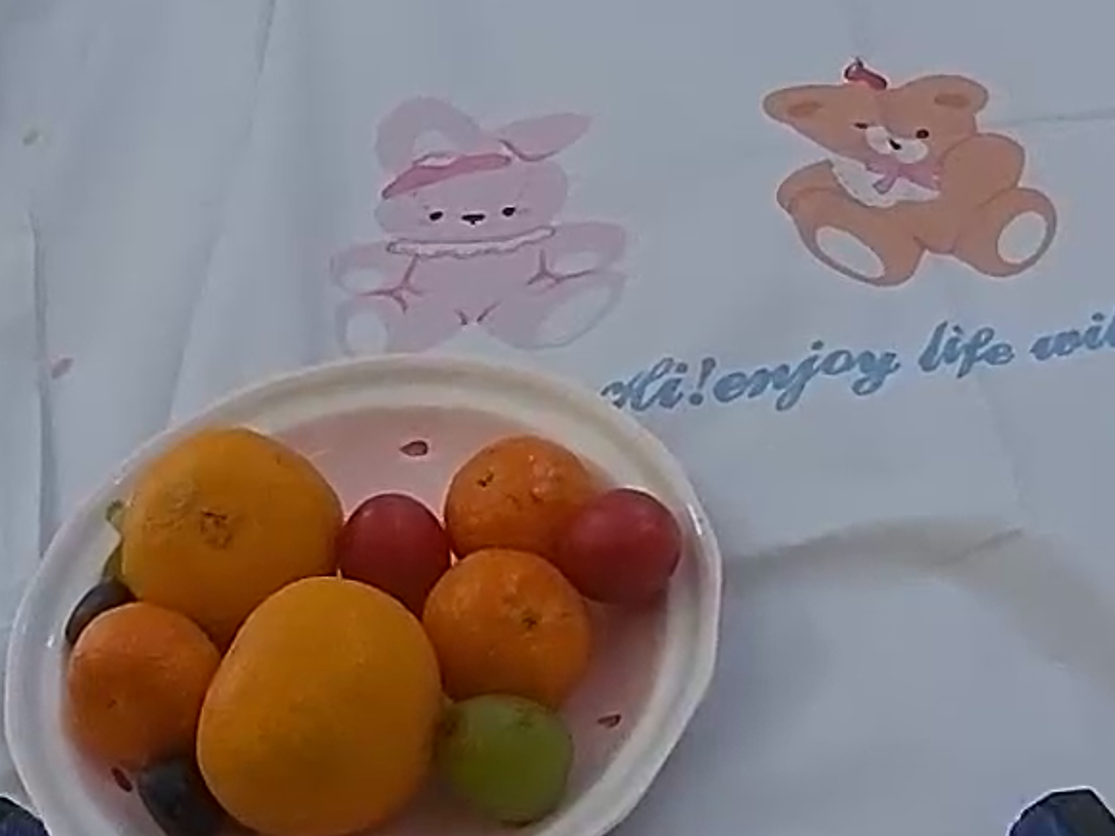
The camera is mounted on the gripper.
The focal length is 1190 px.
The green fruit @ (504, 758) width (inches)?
1.2 in
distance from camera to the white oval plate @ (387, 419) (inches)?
15.0 in
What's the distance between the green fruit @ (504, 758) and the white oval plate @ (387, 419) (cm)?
14.4 cm
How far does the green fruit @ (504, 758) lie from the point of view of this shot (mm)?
271 mm
